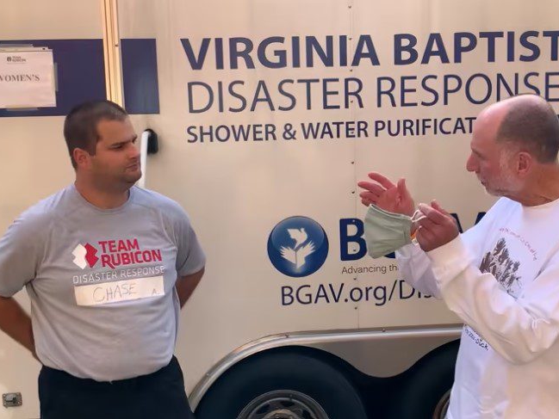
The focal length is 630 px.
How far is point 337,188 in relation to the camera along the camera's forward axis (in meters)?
2.74

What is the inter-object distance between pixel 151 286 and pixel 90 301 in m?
0.19

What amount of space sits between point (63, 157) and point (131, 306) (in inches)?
38.1

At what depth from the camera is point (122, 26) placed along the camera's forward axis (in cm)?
263

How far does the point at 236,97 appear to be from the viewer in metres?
2.68

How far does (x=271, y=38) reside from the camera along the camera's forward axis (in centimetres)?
267

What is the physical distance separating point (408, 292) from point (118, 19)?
1.73 m

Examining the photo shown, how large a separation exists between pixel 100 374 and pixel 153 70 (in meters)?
1.30

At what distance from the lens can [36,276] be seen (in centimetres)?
197

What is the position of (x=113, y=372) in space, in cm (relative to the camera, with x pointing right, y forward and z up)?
(-52, 196, -51)

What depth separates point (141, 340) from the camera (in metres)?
1.98

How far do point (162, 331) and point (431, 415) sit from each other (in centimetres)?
152

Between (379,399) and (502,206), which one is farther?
(379,399)

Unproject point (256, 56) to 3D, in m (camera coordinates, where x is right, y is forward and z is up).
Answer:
(-0.10, 2.67, 0.65)

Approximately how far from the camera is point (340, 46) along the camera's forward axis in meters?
2.69

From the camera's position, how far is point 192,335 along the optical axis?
2.78m

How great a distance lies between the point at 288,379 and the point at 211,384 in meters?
0.35

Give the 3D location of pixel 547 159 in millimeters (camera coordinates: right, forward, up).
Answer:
(726, 1685, 135)

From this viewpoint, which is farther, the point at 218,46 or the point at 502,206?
the point at 218,46

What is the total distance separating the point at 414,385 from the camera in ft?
9.52

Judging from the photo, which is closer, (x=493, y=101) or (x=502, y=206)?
(x=502, y=206)
